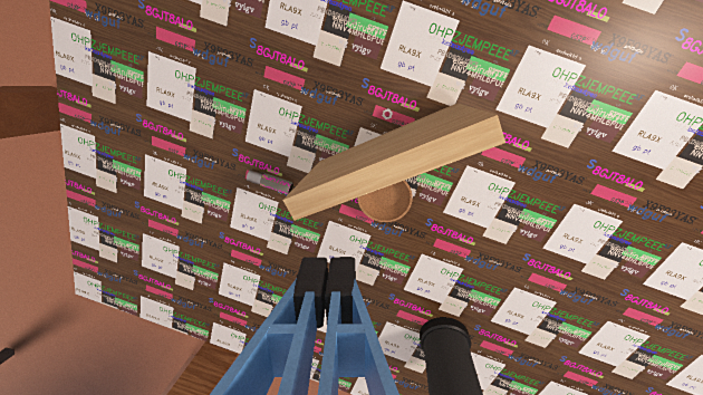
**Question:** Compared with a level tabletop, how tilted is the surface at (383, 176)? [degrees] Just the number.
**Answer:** 0

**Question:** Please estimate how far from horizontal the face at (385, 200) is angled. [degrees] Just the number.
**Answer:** 1

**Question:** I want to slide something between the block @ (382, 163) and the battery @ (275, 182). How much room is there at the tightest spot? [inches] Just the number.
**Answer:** 2.1

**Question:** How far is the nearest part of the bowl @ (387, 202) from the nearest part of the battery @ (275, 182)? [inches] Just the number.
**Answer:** 4.2

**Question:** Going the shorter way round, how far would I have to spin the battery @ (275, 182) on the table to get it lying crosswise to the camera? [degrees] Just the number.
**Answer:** 17

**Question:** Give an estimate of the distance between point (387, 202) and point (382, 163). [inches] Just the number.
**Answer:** 7.1

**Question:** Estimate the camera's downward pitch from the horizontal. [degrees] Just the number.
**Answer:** 65

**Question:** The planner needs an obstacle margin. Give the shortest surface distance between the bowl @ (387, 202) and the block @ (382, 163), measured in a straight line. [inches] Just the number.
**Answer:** 0.7

